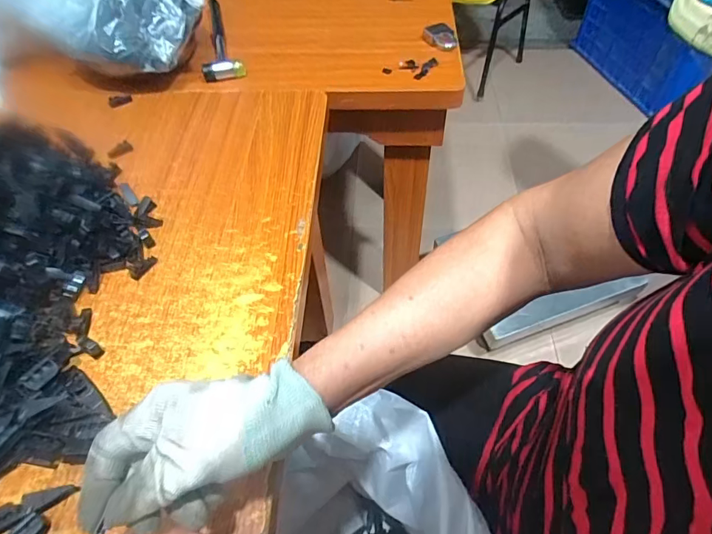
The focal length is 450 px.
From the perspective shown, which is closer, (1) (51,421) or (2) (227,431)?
(2) (227,431)

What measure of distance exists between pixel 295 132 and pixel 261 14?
1.170 feet

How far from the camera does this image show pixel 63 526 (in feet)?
1.103

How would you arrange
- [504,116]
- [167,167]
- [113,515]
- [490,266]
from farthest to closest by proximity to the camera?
[504,116] > [167,167] > [490,266] > [113,515]

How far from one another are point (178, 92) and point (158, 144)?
0.382 ft

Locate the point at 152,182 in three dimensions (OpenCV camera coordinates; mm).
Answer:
(-245, -102, 553)

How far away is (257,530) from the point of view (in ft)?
1.071

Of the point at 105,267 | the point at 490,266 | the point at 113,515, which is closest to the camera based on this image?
the point at 113,515

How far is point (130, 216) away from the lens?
502mm

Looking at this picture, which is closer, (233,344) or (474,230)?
(474,230)

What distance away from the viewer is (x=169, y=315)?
1.445 feet

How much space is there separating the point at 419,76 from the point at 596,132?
1143mm

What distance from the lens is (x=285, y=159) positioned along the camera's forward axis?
1.869 feet

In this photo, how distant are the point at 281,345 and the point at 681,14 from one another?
0.916 m

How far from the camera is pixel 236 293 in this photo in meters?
0.452

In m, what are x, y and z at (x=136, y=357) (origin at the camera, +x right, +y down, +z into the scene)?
(-0.201, 0.083, 0.416)

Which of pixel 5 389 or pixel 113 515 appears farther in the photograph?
pixel 5 389

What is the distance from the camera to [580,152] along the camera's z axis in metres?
1.535

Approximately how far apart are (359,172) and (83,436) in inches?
44.04

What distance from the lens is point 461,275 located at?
0.312m

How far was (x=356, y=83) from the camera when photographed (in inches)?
26.19

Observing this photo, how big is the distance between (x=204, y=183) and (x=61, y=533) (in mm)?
368

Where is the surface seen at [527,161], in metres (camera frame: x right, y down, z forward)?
(0.597, -0.365, 1.540)
